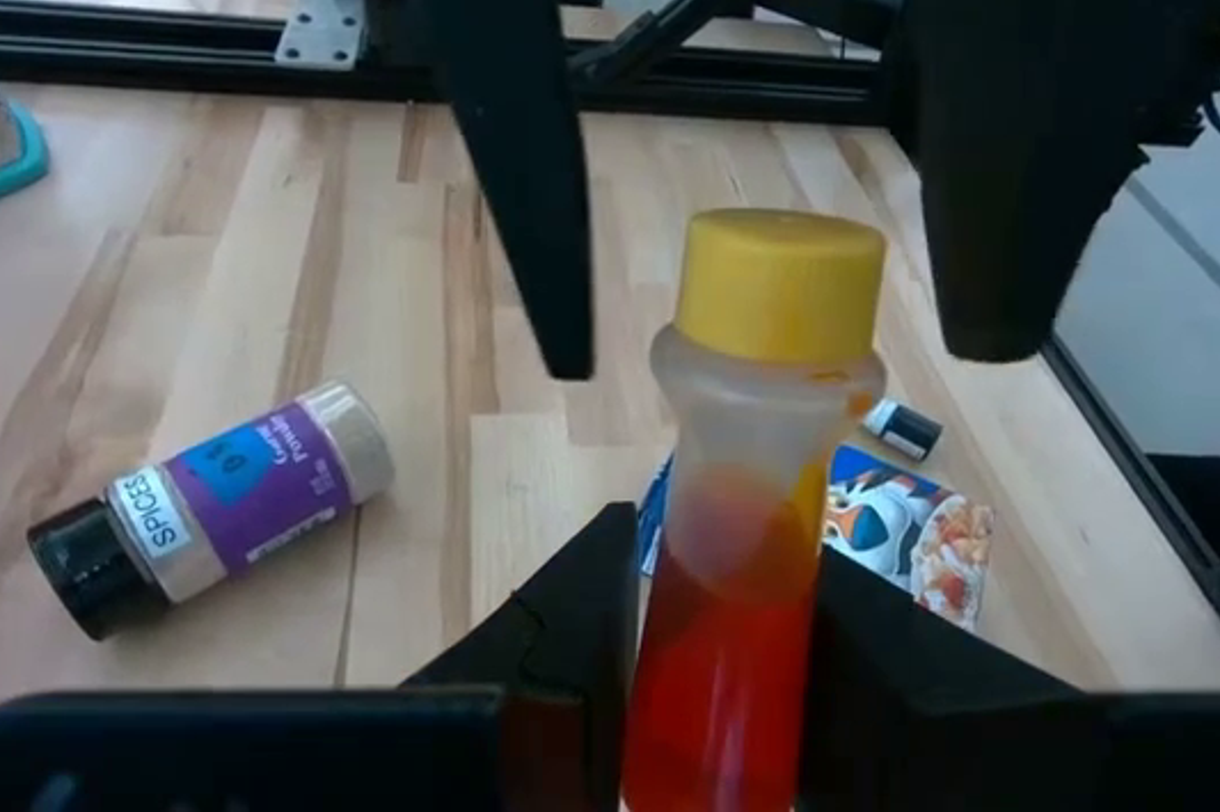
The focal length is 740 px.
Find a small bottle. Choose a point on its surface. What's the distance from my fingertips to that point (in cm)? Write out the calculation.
Where the fingertips would meet: pixel (691, 536), depth ~ 11.0 cm
Small bottle: pixel (186, 522), depth ~ 24.1 cm
Forward = object depth - fingertip depth = 24.1 - 11.0 = 13.1 cm
Right of the fingertips ~ -15.3 cm
Down from the fingertips ~ 1.9 cm
Total distance = sqrt(forward**2 + right**2 + down**2) = sqrt(13.1**2 + (-15.3)**2 + 1.9**2) = 20.2 cm
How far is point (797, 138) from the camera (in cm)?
54.8
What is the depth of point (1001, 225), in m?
0.063
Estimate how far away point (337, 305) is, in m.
0.374
